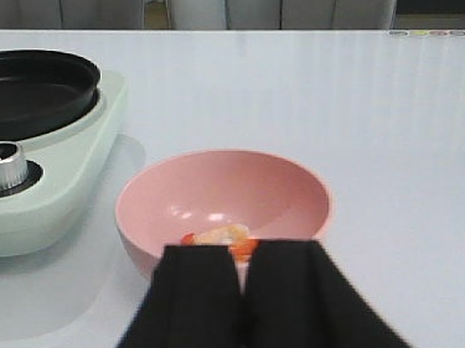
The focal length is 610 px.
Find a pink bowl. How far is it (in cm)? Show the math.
Location: (226, 198)
Edges: (118, 225), (319, 180)
Size in pixels = √((319 − 118)² + (225 − 180)²) = 206 px
Real size ≈ 13.0 cm
Distance = focal length × real size / size in pixels = 610 × 13.0 / 206 = 38.5 cm
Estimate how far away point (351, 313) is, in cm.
8.8
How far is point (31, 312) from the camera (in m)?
0.369
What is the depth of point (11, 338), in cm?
35.1
